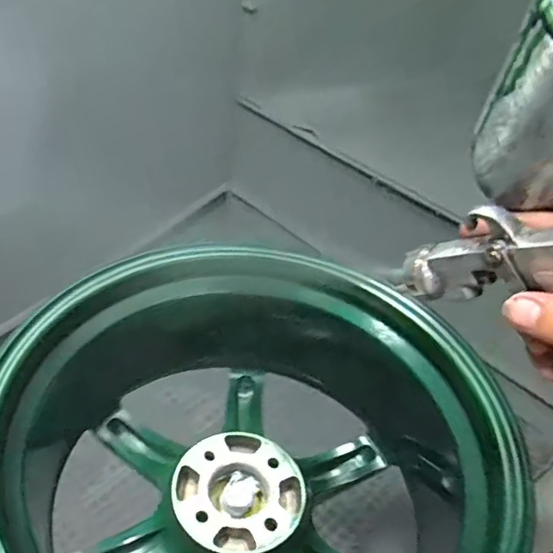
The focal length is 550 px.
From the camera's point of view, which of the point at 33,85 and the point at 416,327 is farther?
the point at 33,85

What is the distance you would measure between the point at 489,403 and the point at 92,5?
925 millimetres

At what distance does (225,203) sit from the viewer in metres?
1.837

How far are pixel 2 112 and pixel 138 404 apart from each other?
1222mm

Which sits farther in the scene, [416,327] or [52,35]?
[52,35]

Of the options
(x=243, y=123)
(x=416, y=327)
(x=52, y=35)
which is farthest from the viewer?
(x=243, y=123)

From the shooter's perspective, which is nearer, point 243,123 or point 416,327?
point 416,327

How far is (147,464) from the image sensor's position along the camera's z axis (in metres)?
0.635

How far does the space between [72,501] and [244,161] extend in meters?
1.195

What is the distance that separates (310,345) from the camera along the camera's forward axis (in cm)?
68.5

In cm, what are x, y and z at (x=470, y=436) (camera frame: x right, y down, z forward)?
(17.9, 15.5, 51.9)

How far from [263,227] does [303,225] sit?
145mm

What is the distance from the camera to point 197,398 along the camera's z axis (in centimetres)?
198.1

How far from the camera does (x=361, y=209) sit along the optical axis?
1.632m

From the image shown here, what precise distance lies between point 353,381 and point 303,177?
45.16 inches

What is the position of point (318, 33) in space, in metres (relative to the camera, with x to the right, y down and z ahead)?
(0.098, -0.629, 1.596)

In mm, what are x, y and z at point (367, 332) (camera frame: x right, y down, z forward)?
(97, 68, 616)

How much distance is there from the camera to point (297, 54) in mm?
1645

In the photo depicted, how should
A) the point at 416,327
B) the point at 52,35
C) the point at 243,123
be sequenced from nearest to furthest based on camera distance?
the point at 416,327 < the point at 52,35 < the point at 243,123

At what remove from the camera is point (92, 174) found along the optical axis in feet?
3.555

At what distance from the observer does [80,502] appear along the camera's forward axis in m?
1.563

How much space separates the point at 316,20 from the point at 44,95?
0.832 m

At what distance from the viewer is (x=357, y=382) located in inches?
26.20
